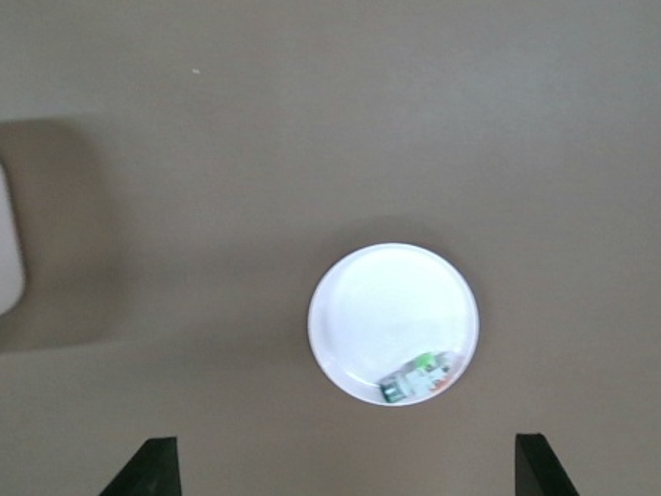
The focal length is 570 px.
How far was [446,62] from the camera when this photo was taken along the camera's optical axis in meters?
0.59

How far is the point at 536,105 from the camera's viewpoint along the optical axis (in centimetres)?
58.7

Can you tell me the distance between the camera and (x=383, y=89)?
0.60 meters

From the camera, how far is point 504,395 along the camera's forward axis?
64.0 centimetres

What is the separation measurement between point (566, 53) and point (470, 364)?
0.35m

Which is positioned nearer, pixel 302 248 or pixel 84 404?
pixel 302 248

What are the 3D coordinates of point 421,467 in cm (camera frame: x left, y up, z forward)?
(-10.8, -25.8, 66.4)

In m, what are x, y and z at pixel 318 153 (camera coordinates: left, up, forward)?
(0.012, 0.103, 0.623)

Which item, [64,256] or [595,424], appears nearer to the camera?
[595,424]

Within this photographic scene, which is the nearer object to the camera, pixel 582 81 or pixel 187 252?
pixel 582 81

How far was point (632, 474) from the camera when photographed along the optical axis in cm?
63.6

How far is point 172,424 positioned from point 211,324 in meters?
0.13

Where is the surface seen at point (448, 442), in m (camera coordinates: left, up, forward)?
(-0.138, -0.227, 0.656)

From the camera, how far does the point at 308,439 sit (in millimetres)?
675

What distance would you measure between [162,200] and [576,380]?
1.668 ft

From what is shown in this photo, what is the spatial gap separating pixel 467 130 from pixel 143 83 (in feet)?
1.16

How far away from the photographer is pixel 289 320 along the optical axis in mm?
656

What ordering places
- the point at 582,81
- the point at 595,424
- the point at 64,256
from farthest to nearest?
the point at 64,256 → the point at 595,424 → the point at 582,81

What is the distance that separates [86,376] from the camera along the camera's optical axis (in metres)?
0.69

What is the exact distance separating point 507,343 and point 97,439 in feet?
1.62

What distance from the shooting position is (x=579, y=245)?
60.4cm

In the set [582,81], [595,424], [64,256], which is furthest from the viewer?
[64,256]

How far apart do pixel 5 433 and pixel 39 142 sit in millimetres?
351
